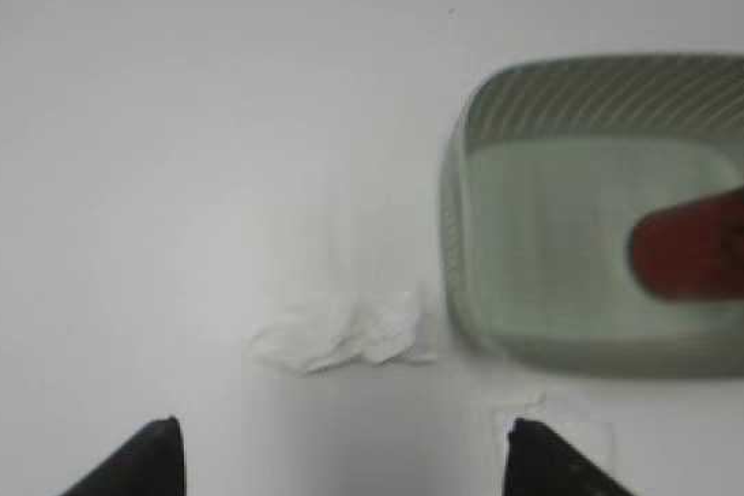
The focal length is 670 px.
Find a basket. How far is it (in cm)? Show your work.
Position in the image: (465, 258)
Endpoints: (602, 56), (602, 376)
Size in pixels = 376 − 56 = 320 px
True size ≈ 17.7 cm
Distance = focal length × true size ÷ size in pixels = 670 × 17.7 ÷ 320 = 37.1 cm
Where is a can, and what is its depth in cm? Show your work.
Position in the image: (703, 252)
Endpoints: (696, 200), (696, 299)
Size in pixels = 299 − 200 = 99 px
True size ≈ 5.4 cm
Distance = focal length × true size ÷ size in pixels = 670 × 5.4 ÷ 99 = 36.5 cm
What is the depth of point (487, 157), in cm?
39.1
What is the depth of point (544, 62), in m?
0.360
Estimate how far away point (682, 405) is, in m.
0.387
